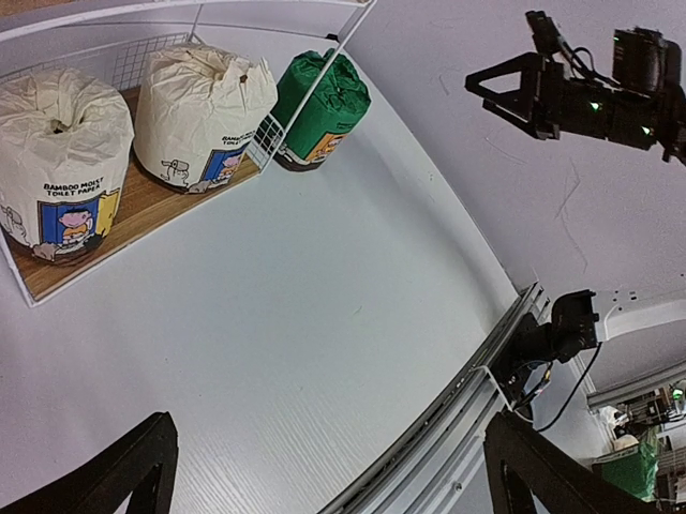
Pulling the bottom board at column 148, row 206 toward the side edge of the photo it's farthest from: right or left? Answer: right
Is a right pan the correct fix for the white roll at column 65, row 122 being off-centre? Answer: no
In a depth map from this camera where larger values mean farther, would the green roll at column 339, row 102 have a larger value than the white roll at column 65, row 122? Answer: yes
At a constant speed, which of the green roll at column 339, row 102 or the white roll at column 65, row 122 would the camera reach later if heading straight for it? Answer: the green roll
Suppose the camera were aimed squarely at the green roll at column 339, row 102. Which way, right or left, should it pan to center the white roll at column 65, row 122? Answer: left
